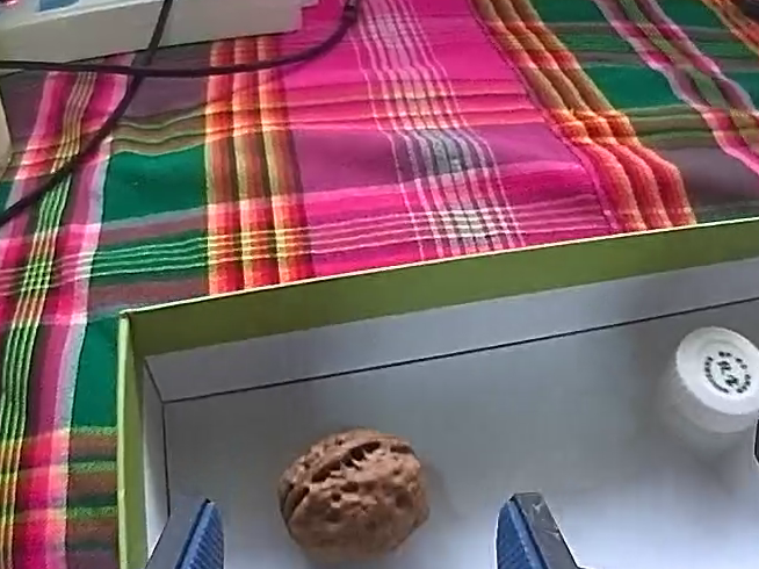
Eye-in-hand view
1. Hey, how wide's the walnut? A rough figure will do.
3 cm.
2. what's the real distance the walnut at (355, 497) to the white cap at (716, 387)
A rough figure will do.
9 cm.
